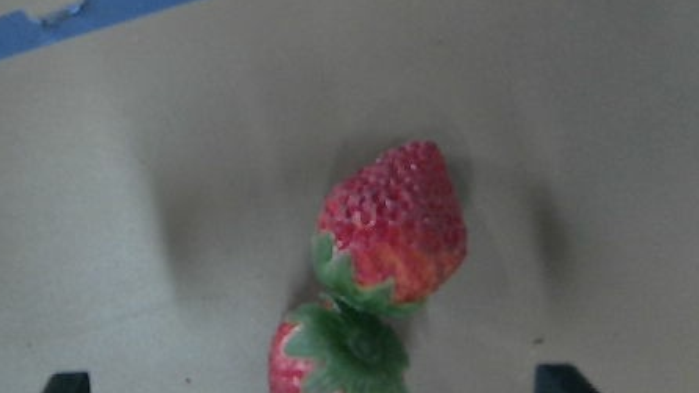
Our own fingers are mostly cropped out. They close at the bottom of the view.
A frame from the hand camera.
To reach the strawberry at (392, 230), the hand has to go right.
